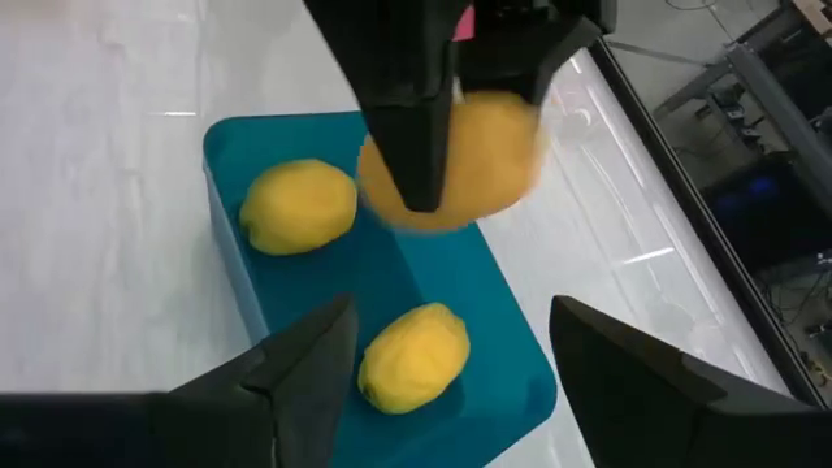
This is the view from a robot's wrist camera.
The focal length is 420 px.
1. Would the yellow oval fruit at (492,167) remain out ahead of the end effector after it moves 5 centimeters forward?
No.
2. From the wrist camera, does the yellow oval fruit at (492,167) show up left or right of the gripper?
Looks like right.
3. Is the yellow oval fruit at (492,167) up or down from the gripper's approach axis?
Go up.
